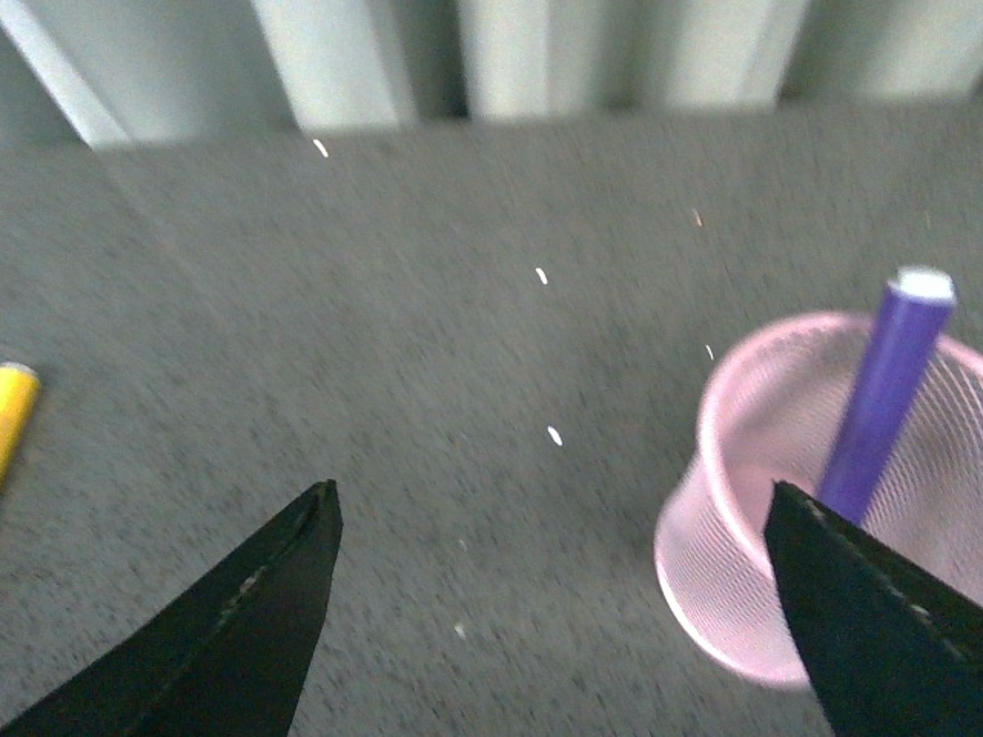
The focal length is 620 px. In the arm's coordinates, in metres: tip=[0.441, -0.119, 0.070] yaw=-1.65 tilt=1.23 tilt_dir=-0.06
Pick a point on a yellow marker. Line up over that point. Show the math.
Yellow marker: pixel (19, 383)
Going straight down, the gripper lands at: (535, 707)
Error right in the picture ≈ -0.236 m
Error up in the picture ≈ 0.132 m
Picture right, in the arm's axes = (cos(yaw), sin(yaw)) = (cos(-1.65), sin(-1.65)) = (-0.079, -0.997)
Picture up, in the arm's axes = (-sin(yaw), cos(yaw)) = (0.997, -0.079)
Move = error right × picture right + error up × picture up = -0.236 × (-0.079, -0.997) + 0.132 × (0.997, -0.079) = (0.150, 0.225) m
New position = tip + move = (0.441, -0.119) + (0.150, 0.225) = (0.591, 0.106) m
Length of the move = √(0.150² + 0.225²) = 0.270 m
Lined up to begin with (within 0.02 m)? 0.270 ≥ 0.02, so no
